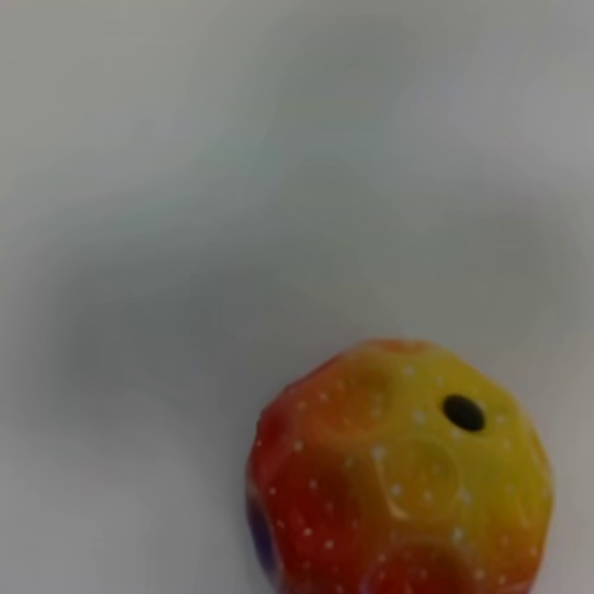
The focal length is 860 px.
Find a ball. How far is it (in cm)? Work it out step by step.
Position in the image: (401, 475)
Opposite edges: (247, 472), (550, 472)
Size in the image = 550 - 247 = 303 px
Physical size: about 6.3 cm
Distance = focal length * physical size / size in the image = 860 * 6.3 / 303 = 17.9 cm
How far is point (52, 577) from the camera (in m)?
0.20
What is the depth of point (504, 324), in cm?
22.9
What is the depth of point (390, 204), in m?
0.24
